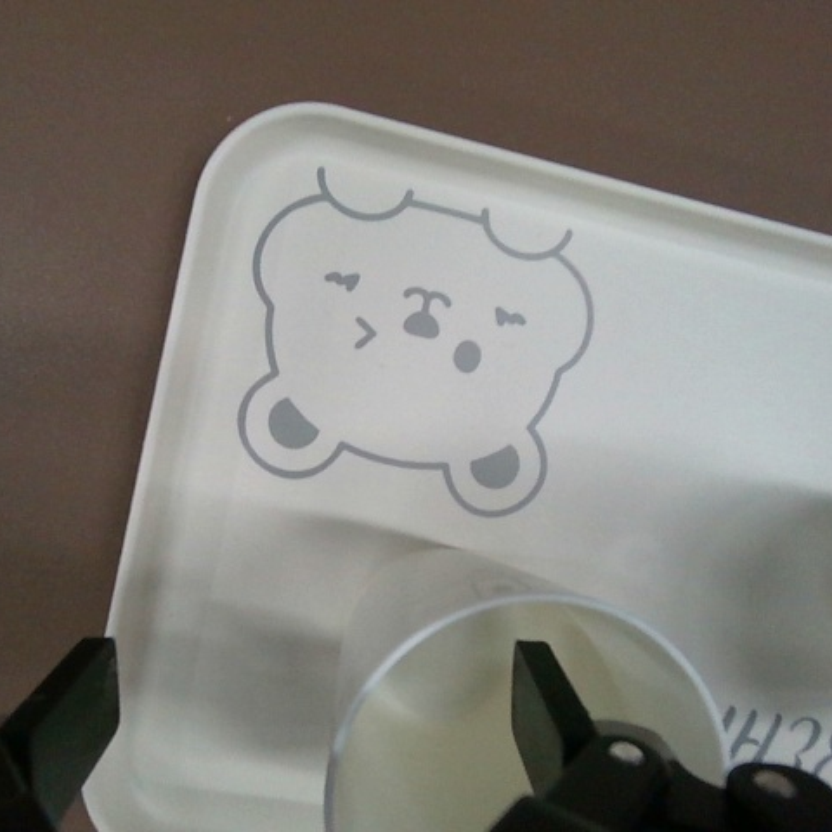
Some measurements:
**Using the tray at column 626, row 390 as the anchor, say whether the cup at column 423, row 754 is right or left of it in the image.
A. right
B. left**
B

**If the gripper has to reach the cup at column 423, row 754, which way should it move vertically in the image, up or down?
A. down
B. up**
A

**Is the cup at column 423, row 754 located up or down from the tray at column 626, row 390, as seen in the picture?
A. up
B. down**
B

